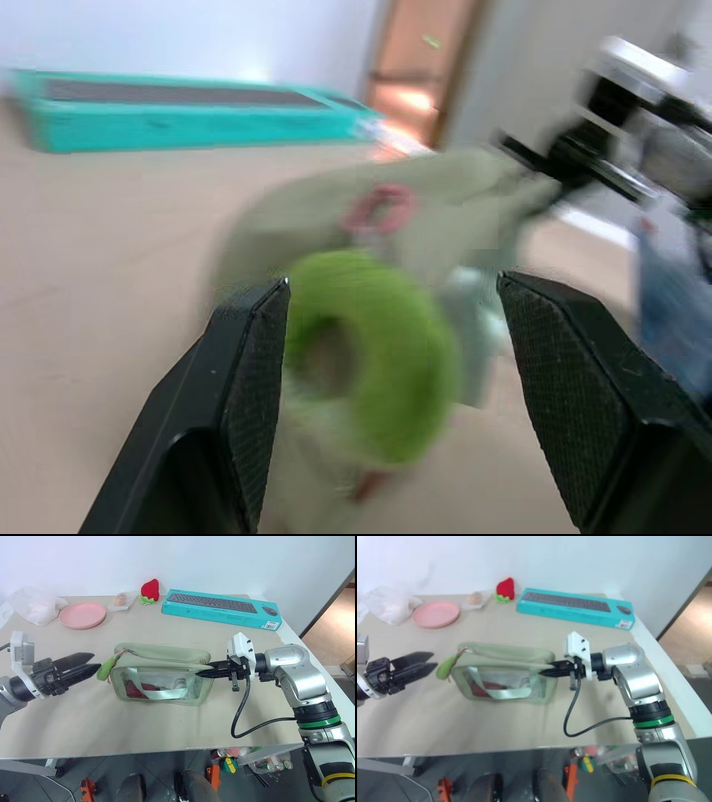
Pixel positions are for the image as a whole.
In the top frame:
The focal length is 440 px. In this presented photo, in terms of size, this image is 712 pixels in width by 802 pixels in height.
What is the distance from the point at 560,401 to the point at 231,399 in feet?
0.176

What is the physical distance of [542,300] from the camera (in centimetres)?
8.1

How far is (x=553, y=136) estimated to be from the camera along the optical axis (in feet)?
0.996

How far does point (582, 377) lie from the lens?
0.067 metres

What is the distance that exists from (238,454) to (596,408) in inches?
2.06

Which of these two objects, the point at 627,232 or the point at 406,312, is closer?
the point at 406,312

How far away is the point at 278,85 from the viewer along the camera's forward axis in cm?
75.7

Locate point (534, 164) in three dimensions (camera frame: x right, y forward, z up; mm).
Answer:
(122, 305, 73)

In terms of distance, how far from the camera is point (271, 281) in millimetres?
93

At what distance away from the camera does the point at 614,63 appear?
26.7 centimetres

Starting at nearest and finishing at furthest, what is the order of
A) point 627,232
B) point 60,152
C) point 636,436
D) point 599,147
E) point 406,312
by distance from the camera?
point 636,436 < point 406,312 < point 599,147 < point 60,152 < point 627,232

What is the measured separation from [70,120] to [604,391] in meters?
0.529

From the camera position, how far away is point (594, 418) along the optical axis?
6.3cm

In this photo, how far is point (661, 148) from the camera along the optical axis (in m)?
0.304

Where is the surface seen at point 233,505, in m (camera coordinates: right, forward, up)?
(-0.019, 0.064, -0.035)

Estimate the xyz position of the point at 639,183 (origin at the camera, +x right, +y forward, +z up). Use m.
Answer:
(0.190, 0.294, 0.058)

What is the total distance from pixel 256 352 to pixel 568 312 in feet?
0.173

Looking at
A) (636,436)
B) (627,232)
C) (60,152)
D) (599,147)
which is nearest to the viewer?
(636,436)

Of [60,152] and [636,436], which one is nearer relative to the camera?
[636,436]

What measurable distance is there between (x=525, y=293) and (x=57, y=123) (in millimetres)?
505

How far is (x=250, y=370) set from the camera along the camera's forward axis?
6.9 cm

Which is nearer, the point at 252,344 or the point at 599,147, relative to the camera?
the point at 252,344

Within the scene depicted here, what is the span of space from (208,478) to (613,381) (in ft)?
0.190
